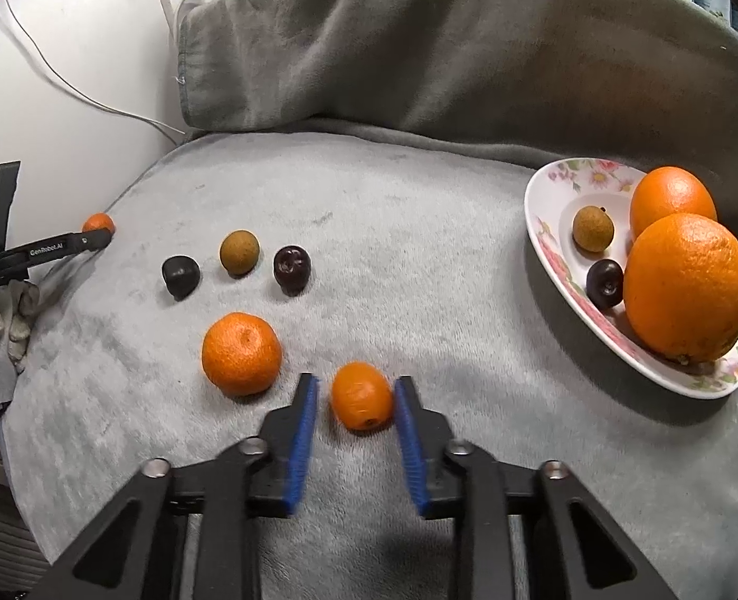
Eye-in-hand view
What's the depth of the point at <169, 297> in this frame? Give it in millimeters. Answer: I'd say 187 millimeters.
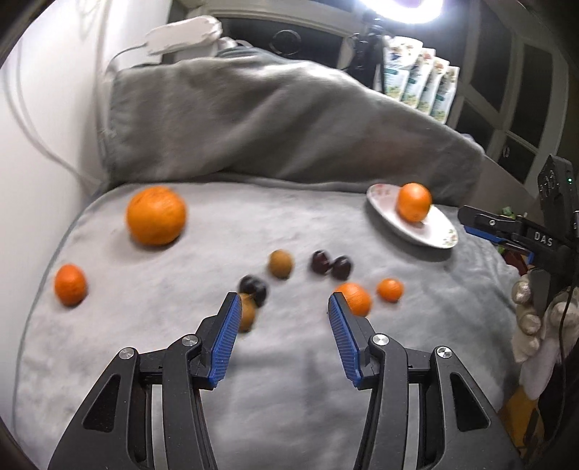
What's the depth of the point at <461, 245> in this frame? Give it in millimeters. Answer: I'd say 335 millimeters.
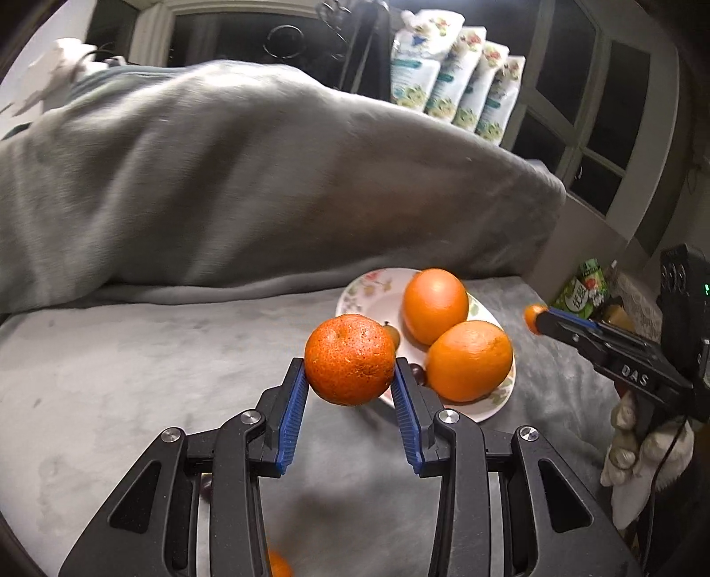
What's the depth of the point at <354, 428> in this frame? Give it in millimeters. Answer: I'd say 182 millimeters.
